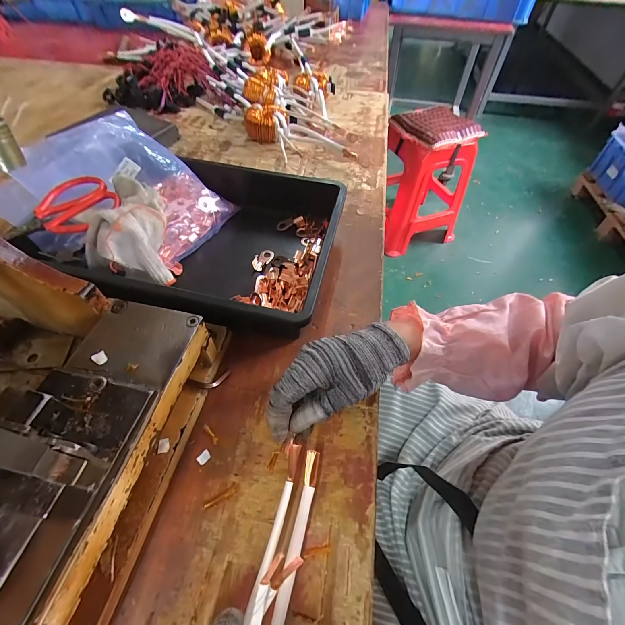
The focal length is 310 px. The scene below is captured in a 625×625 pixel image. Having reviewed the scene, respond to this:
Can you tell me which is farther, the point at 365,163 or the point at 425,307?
the point at 425,307

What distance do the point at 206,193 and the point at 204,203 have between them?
1.00 inches

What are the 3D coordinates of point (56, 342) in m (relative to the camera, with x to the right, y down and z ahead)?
(-0.272, 0.032, 0.332)

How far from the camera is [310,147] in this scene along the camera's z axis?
0.613m

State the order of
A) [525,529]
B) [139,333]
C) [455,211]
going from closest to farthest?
[525,529] < [139,333] < [455,211]

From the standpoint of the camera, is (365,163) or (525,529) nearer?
(525,529)

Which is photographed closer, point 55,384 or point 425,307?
point 55,384

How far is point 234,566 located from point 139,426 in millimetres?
136

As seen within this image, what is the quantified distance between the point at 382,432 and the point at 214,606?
33.3 cm

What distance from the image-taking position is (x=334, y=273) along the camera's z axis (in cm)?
43.3

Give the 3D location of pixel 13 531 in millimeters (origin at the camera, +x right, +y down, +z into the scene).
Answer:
(-146, 107, 152)

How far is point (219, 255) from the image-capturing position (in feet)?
1.463

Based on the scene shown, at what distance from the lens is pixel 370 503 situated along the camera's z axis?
0.895 feet

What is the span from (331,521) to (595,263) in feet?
5.353

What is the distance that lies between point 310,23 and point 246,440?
108.7cm

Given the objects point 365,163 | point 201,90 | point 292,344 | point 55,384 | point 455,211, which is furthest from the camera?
point 455,211

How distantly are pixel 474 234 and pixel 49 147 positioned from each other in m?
1.497

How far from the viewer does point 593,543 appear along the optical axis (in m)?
0.143

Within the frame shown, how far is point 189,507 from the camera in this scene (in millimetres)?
267

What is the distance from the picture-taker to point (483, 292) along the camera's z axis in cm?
128.9

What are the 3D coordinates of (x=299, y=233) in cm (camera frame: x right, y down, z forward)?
(-1.9, -11.9, 46.9)

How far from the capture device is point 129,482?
21.8cm

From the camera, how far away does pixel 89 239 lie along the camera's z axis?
1.145 feet
